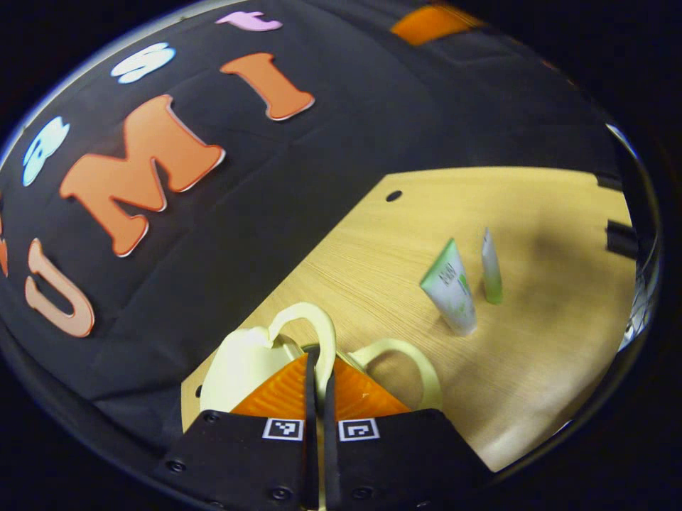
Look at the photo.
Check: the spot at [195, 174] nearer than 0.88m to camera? yes
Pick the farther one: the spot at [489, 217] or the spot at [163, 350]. the spot at [163, 350]
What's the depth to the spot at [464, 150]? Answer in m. 0.590m
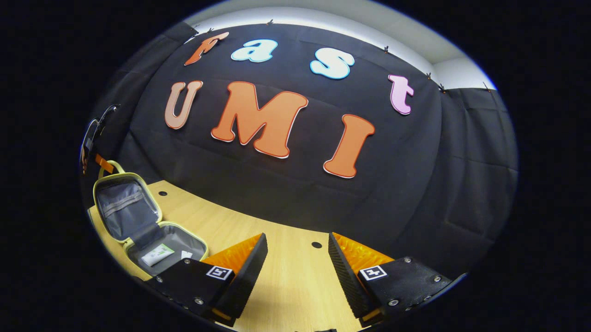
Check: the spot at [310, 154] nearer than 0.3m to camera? no
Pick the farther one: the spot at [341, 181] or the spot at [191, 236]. the spot at [341, 181]
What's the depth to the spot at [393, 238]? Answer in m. 0.663m
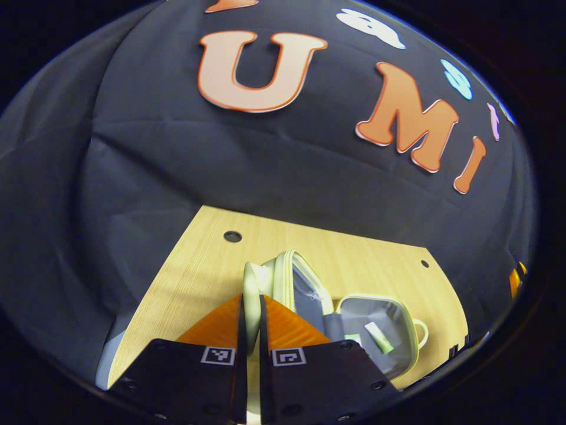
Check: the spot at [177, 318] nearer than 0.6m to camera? yes
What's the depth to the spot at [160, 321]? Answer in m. 0.249m
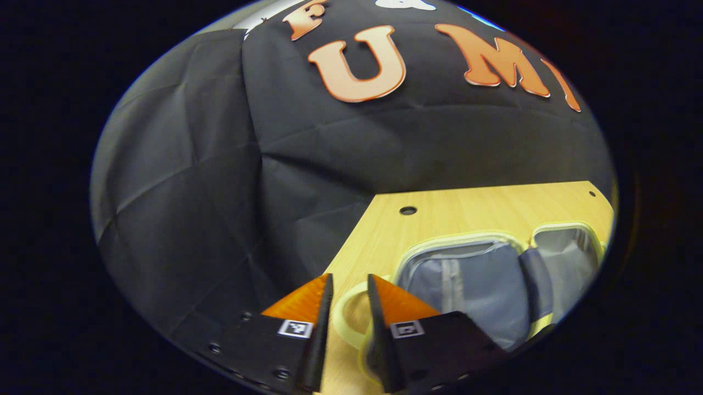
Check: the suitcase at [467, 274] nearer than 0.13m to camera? no
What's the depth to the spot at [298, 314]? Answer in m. 0.073m
